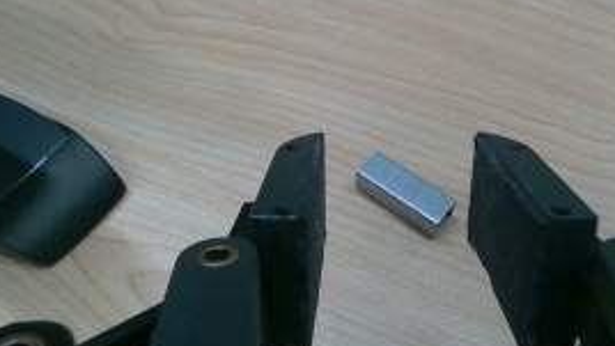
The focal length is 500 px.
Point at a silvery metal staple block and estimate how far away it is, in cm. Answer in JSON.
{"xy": [405, 191], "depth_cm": 17.4}
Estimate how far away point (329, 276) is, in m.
0.165
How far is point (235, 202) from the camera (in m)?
0.182
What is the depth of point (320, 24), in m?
0.248
